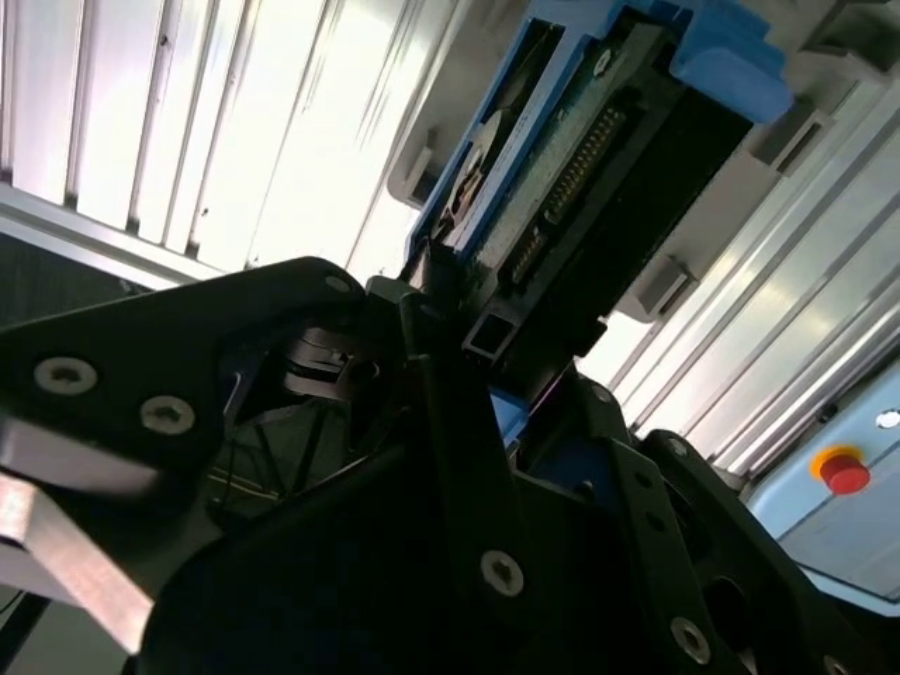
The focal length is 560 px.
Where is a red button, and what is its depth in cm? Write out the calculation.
Pixel: (845, 474)
Endpoints: (836, 455), (854, 493)
Span in the image = √((854 - 836)² + (493 - 455)²) = 42 px
Real span ≈ 3.0 cm
Distance from the camera = focal length × real span / span in the image = 560 × 3.0 / 42 = 40.0 cm
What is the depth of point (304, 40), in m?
0.311
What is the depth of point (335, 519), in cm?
7.0
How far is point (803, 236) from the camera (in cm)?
36.5
